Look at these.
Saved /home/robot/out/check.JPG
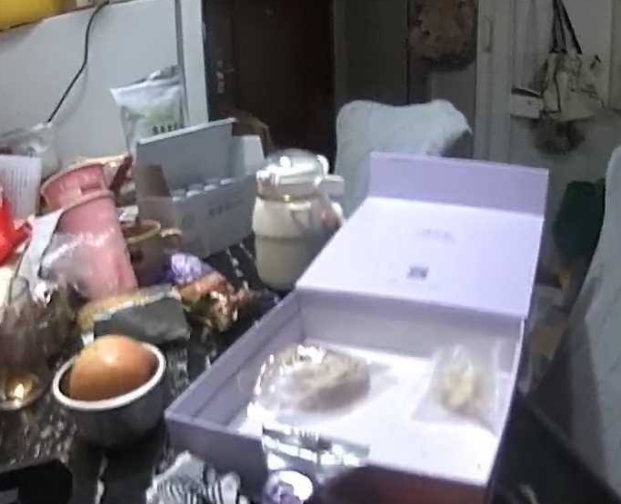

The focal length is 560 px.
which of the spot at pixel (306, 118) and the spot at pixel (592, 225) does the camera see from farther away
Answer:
The spot at pixel (306, 118) is deeper.
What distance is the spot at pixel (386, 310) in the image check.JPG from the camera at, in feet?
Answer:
About 1.7 feet.
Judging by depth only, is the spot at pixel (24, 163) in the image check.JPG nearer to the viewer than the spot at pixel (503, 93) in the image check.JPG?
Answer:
Yes.
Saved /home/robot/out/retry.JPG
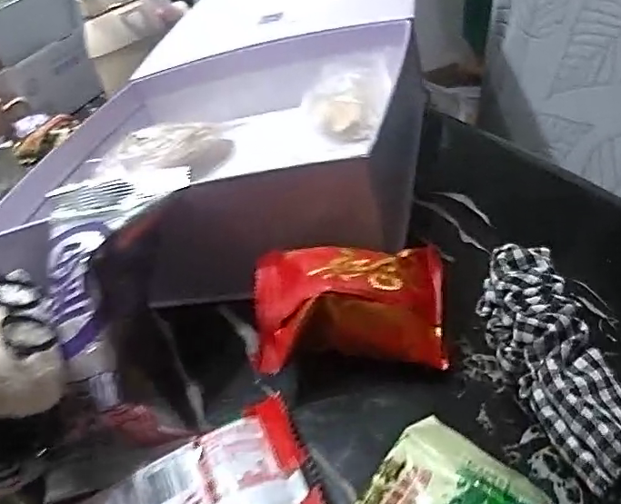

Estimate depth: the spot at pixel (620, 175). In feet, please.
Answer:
The depth is 1.5 feet.
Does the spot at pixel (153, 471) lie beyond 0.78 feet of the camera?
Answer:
No.
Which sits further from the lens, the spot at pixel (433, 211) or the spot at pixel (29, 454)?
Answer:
The more distant is the spot at pixel (433, 211).
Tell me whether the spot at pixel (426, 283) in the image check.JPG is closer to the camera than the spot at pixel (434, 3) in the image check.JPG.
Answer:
Yes.
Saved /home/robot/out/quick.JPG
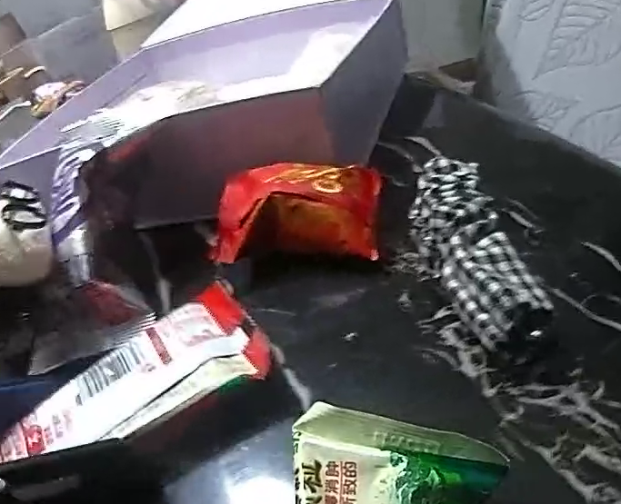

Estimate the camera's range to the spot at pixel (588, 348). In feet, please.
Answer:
Roughly 0.5 feet.
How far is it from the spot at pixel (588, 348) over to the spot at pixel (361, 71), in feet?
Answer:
About 0.6 feet, straight-line.
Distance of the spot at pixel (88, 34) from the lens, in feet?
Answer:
Depth: 2.3 feet.
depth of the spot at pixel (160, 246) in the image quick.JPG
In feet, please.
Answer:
0.9 feet or so.
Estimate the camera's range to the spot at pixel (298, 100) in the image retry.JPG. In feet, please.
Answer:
About 1.3 feet.
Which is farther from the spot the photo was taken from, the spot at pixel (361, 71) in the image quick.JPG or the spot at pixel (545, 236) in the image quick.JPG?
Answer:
The spot at pixel (361, 71) in the image quick.JPG is farther.
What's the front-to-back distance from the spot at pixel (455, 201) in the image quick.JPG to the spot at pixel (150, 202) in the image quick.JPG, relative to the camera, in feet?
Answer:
The gap is 0.3 feet.
